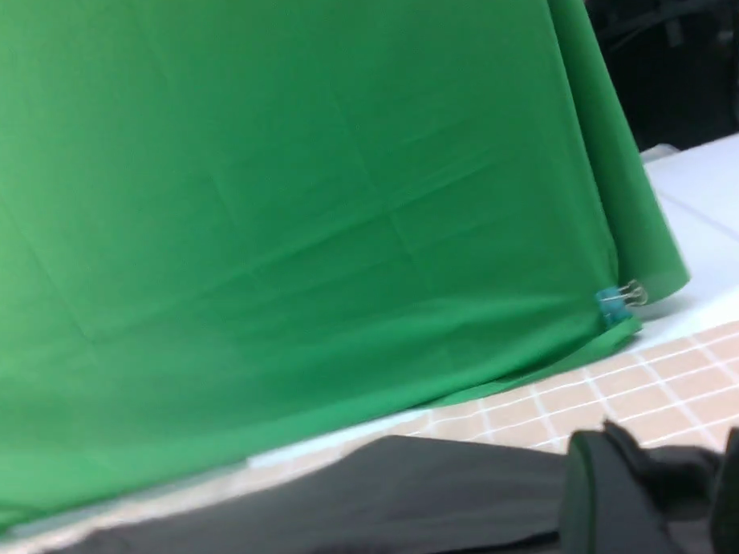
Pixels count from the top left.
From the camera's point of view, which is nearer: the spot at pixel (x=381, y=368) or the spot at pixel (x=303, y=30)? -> Between the spot at pixel (x=381, y=368) and the spot at pixel (x=303, y=30), the one more in the foreground is the spot at pixel (x=303, y=30).
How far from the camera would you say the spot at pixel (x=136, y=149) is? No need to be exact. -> From where the picture was taken, the spot at pixel (x=136, y=149) is about 24 inches away.
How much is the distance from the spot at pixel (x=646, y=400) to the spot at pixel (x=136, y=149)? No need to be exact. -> In the real scene, the spot at pixel (x=646, y=400) and the spot at pixel (x=136, y=149) are separated by 18 inches, point to point.
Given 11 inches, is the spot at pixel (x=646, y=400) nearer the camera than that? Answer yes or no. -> No
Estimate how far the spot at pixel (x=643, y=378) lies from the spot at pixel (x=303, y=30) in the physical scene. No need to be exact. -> The straight-line distance between the spot at pixel (x=303, y=30) and the spot at pixel (x=643, y=378) is 16 inches.
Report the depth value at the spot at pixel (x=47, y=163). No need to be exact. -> In camera coordinates, the spot at pixel (x=47, y=163) has a depth of 24 inches.
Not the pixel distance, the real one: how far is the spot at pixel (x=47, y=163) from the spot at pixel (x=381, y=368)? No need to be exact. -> The spot at pixel (x=47, y=163) and the spot at pixel (x=381, y=368) are 13 inches apart.
